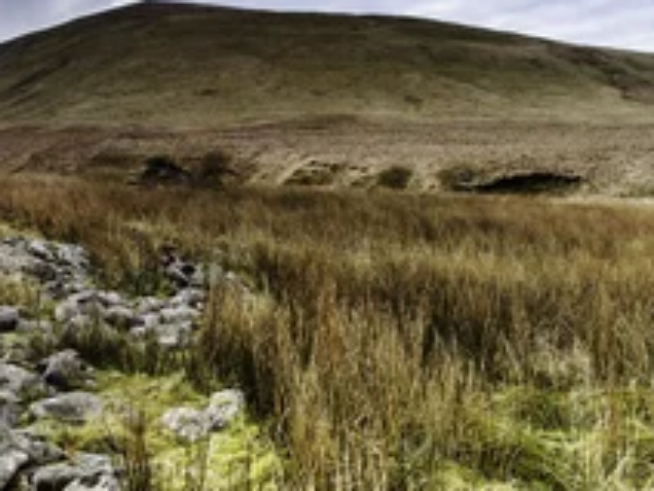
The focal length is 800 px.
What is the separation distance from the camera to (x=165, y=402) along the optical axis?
411cm

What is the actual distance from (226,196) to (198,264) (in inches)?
407

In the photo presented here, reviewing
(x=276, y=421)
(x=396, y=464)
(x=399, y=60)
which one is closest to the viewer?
(x=396, y=464)

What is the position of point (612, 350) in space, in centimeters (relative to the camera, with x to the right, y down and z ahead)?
(154, 60, 499)

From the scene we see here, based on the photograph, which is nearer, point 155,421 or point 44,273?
point 155,421

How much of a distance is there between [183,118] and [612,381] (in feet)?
190

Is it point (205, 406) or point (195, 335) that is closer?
point (205, 406)

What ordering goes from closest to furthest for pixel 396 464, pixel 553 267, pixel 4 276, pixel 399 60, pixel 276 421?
pixel 396 464 < pixel 276 421 < pixel 4 276 < pixel 553 267 < pixel 399 60

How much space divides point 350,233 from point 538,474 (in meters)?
8.49

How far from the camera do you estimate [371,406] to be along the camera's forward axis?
132 inches

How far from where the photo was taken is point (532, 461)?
3.58 meters

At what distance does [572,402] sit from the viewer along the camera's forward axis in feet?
13.9

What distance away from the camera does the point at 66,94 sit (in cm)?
7614

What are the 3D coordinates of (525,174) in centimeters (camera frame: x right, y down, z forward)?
(666, -247, 3072)

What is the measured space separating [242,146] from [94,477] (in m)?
36.4

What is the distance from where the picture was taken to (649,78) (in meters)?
77.5

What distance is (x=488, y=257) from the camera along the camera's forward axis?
9025 mm

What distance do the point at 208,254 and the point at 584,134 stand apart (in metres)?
34.9

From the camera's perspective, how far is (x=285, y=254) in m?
8.76

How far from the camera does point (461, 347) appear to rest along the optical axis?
516 centimetres

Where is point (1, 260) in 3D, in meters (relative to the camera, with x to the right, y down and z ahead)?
(-3.38, 0.15, 7.85)

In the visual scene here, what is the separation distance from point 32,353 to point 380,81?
68.6 m

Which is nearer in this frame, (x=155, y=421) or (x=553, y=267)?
(x=155, y=421)
